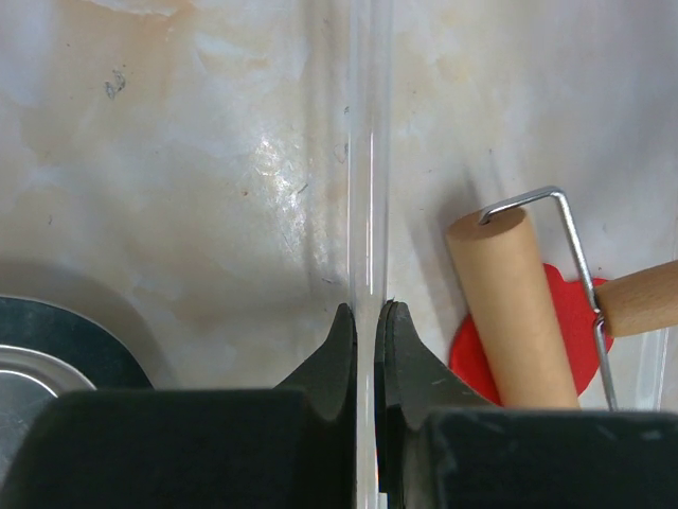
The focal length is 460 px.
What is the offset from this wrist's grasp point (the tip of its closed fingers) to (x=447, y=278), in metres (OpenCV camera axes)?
(0.031, -0.010, 0.031)

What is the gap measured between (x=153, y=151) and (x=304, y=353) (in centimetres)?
7.7

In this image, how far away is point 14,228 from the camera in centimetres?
11.3

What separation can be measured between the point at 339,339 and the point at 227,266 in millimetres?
45

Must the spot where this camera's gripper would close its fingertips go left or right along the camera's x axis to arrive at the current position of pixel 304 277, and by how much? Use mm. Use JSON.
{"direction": "left", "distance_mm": 23}

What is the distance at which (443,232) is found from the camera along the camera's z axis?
0.573 feet

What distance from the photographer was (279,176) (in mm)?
141

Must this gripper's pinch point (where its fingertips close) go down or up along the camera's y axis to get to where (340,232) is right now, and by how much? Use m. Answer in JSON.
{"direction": "up", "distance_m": 0.027}

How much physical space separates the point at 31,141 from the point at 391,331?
3.85 inches

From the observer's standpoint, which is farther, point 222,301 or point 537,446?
point 222,301

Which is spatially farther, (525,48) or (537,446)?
(525,48)

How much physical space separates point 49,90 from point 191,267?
0.054 meters

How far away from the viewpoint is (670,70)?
233 millimetres

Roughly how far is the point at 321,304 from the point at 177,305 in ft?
0.149

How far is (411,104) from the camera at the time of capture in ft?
0.520

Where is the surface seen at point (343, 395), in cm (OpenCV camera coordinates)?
(0.1, 2.5, 8.1)

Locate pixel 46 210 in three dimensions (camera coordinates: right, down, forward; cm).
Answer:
(-7.0, -1.1, 11.5)

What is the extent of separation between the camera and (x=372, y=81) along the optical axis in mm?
150

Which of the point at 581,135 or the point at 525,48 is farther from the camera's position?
the point at 581,135

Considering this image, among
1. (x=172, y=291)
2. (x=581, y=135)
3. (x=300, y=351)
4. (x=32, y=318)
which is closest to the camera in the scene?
(x=32, y=318)

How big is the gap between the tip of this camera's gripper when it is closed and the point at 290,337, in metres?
0.029

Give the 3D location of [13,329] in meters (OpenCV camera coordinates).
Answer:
(-0.072, 0.017, 0.107)

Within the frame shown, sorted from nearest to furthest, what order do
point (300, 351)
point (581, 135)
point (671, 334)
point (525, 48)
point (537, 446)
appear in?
point (537, 446) < point (300, 351) < point (525, 48) < point (581, 135) < point (671, 334)

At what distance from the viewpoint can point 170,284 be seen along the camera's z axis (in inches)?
5.16

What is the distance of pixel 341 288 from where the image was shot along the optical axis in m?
0.158

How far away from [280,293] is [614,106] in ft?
0.621

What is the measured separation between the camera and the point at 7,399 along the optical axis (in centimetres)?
11.6
